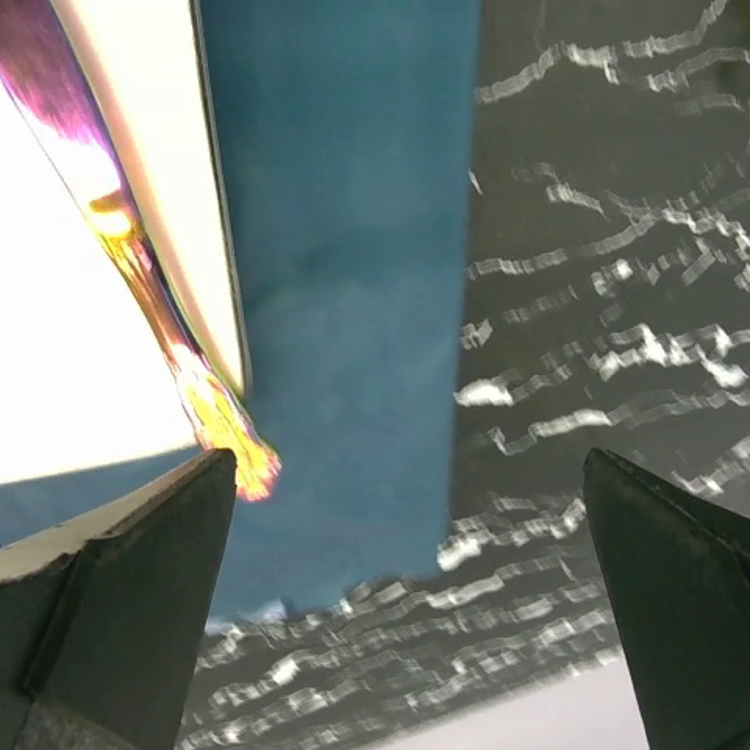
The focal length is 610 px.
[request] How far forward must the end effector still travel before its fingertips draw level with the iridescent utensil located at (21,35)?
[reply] Approximately 0.072 m.
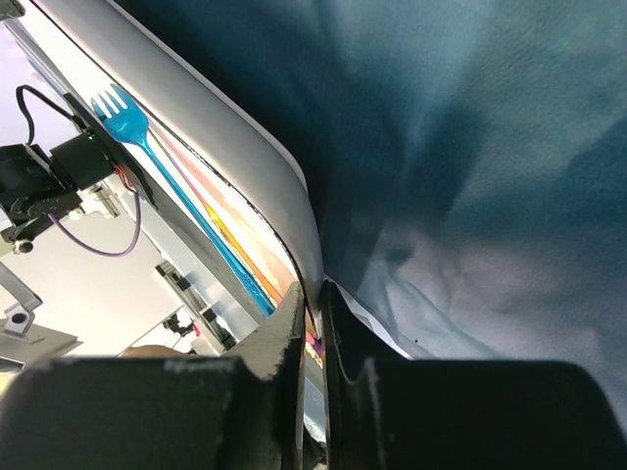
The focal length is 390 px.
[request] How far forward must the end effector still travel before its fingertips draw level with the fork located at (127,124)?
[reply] Approximately 0.118 m.
